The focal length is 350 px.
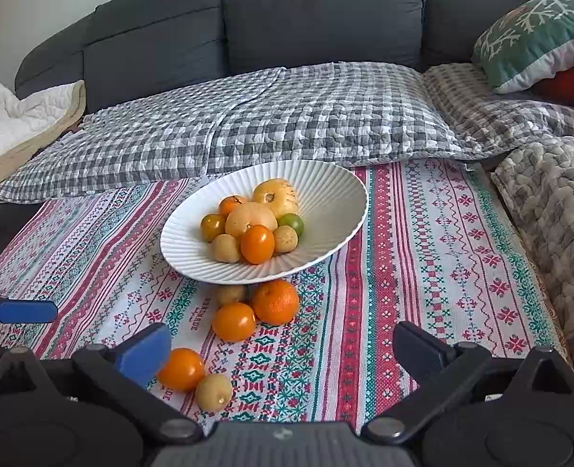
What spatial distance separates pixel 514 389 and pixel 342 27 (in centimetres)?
94.1

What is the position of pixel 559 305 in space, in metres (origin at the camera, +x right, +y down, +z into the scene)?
(0.235, 0.060, 0.232)

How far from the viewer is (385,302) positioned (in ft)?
0.92

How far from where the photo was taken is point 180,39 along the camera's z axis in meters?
0.96

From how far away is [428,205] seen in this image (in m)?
0.37

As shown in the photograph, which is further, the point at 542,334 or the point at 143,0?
the point at 143,0

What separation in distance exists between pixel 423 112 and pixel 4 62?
2.10 m

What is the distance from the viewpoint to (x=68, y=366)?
0.244 ft

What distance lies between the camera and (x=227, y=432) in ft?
0.18

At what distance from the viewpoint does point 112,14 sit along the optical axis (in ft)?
3.35

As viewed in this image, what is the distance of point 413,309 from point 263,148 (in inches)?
12.94

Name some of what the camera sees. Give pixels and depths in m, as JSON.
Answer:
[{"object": "white plate", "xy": [332, 206], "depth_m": 0.363}, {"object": "patterned cloth", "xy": [426, 254], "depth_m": 0.302}]

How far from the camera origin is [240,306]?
0.27 meters

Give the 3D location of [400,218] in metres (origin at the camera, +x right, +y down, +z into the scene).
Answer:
(0.121, -0.016, 0.361)

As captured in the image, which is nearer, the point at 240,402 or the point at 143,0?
the point at 240,402

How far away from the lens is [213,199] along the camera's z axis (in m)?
0.42

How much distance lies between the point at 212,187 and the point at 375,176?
206mm

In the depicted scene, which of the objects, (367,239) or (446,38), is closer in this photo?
(367,239)
